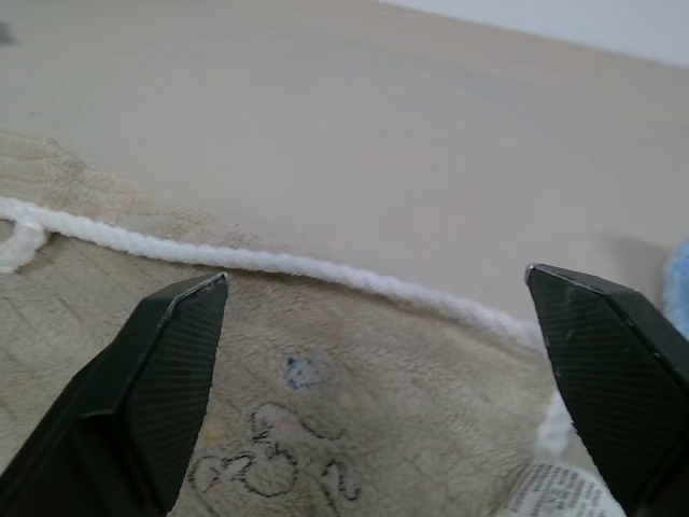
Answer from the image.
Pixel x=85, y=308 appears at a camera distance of 6.9in.
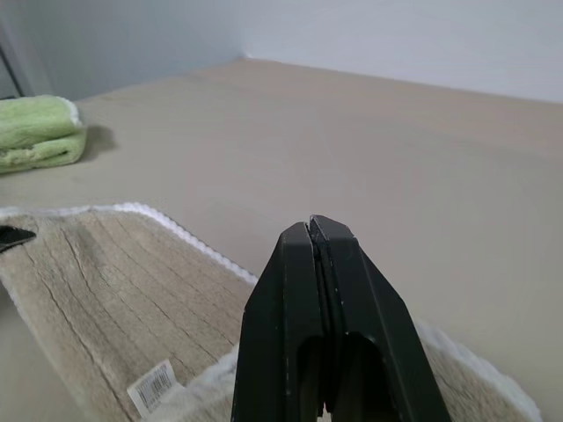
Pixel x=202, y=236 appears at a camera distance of 10.9in.
